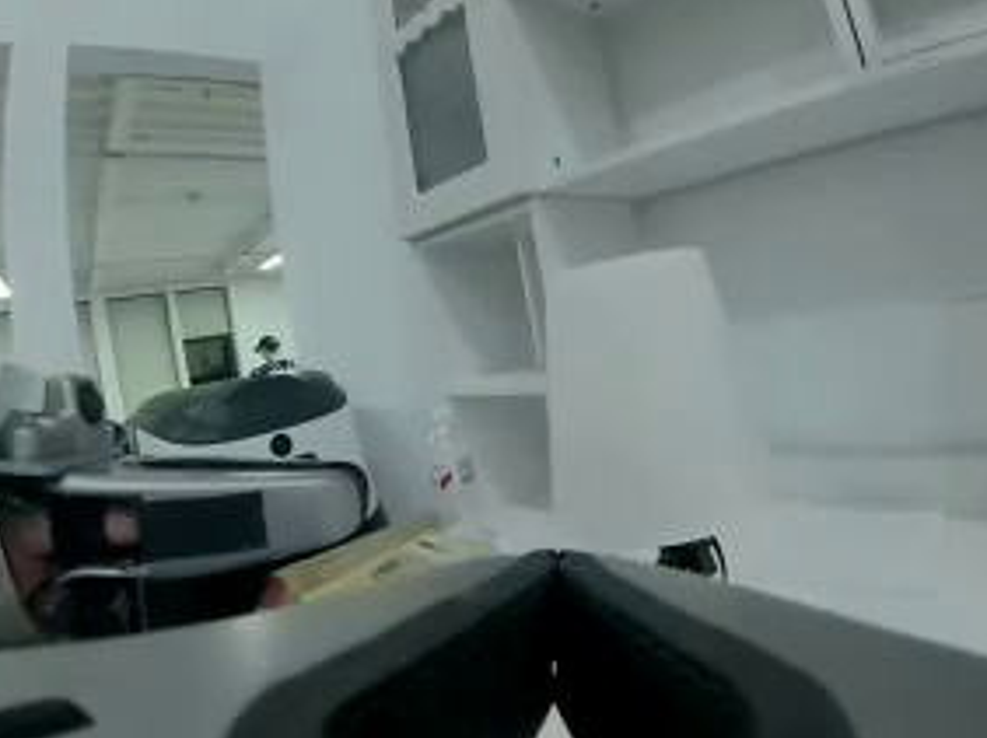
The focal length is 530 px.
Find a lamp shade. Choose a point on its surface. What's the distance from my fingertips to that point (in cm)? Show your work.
Where the fingertips would meet: at (518, 544), depth ≈ 10.7 cm
Lamp shade: at (642, 400), depth ≈ 31.0 cm
Ahead = object depth − fingertip depth = 31.0 − 10.7 = 20.3 cm
Right of the fingertips ≈ 6.1 cm
Down from the fingertips ≈ 1.0 cm
Total distance = √(ahead² + right² + down²) = √(20.3² + 6.1² + 1.0²) = 21.2 cm
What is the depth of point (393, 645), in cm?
6.6
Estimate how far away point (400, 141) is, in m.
0.85
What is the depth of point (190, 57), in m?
1.89
